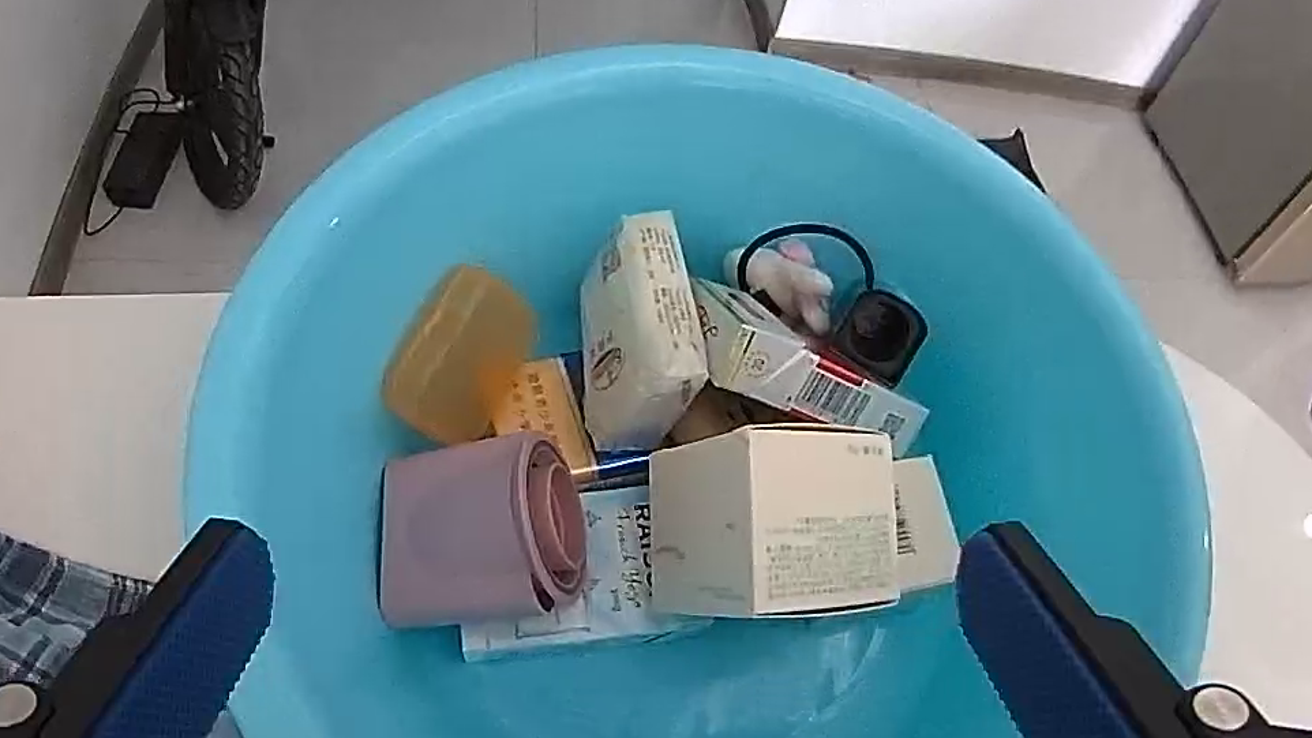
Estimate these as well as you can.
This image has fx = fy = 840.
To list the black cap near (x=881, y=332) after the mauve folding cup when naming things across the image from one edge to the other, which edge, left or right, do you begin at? left
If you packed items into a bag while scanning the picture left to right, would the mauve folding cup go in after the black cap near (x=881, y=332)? no
